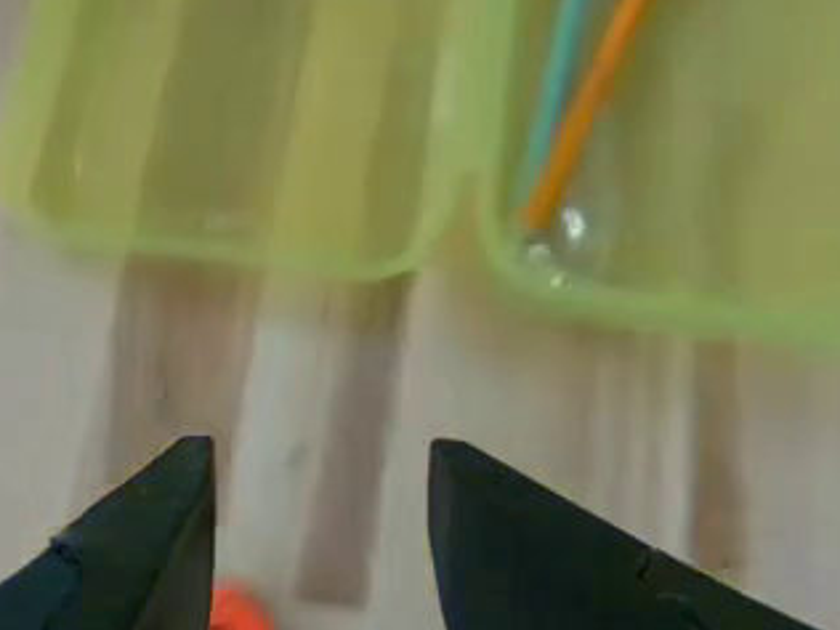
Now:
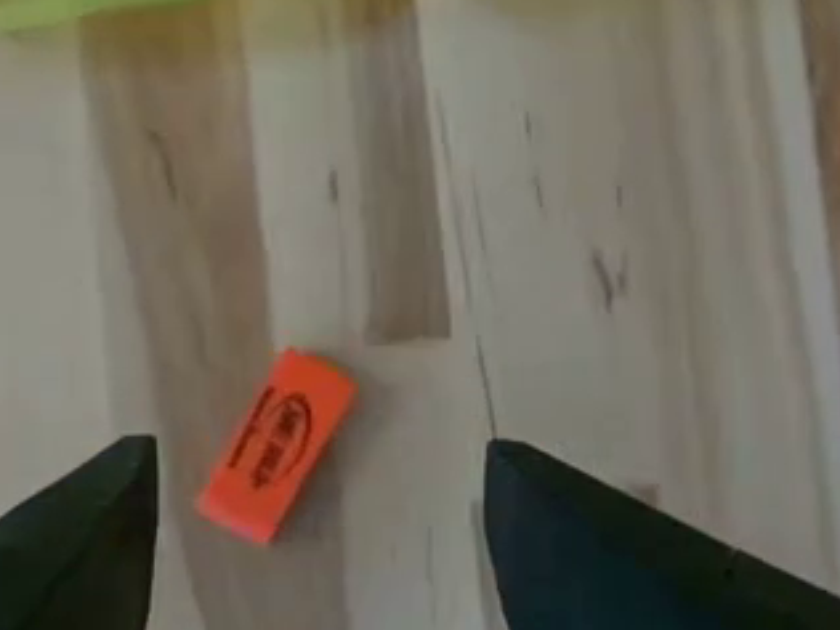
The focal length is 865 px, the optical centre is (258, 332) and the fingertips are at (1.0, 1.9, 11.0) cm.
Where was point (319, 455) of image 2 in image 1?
out of view
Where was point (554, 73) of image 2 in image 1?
[497, 412]
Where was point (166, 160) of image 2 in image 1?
[164, 394]
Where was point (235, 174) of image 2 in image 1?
[219, 421]
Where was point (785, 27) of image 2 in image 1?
[679, 430]
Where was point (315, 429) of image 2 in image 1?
out of view
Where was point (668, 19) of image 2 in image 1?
[595, 397]
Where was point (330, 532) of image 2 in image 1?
out of view
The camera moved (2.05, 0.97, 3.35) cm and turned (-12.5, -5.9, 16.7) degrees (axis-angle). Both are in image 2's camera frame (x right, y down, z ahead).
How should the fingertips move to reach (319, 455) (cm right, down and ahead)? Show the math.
Match in image 1: out of view, so can't triangulate
Depth by eye ≈ 21.1 cm
Right of the camera = (x - centre x) · depth / focal length = (319 - 258) · 21.1 / 865 = 1.5 cm
Down from the camera = (y - centre y) · depth / focal length = (455 - 332) · 21.1 / 865 = 3.0 cm
Offset = (right, down, depth) - fingertips = (1.5, 3.0, 21.1) - (1.0, 1.9, 11.0) = (0.5, 1.1, 10.1) cm
Between the fingers? no
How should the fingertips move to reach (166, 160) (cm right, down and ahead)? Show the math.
Match in image 1: (164, 394)
Lens distortion: small
With the camera's turn undone = (164, 394) rotated by (12.5, 5.9, -16.7) degrees = (247, 219)
Parallax in x = 247 - 166 = 81 px
Pixels from centre = 247 - 258 = -11 px
Depth = (focal length · move right - pixels from centre · move ahead) / parallax = (865 · 2.05 - (-11) · 3.35) / 81 = (1773.25 - (-36.85)) / 81 = 1810.1 / 81 = 22.3 cm
Right of the camera = (x - centre x) · depth / focal length = (166 - 258) · 22.3 / 865 = -2.4 cm
Down from the camera = (y - centre y) · depth / focal length = (160 - 332) · 22.3 / 865 = -4.4 cm
Offset = (right, down, depth) - fingertips = (-2.4, -4.4, 22.3) - (1.0, 1.9, 11.0) = (-3.4, -6.3, 11.3) cm
Between the fingers? no
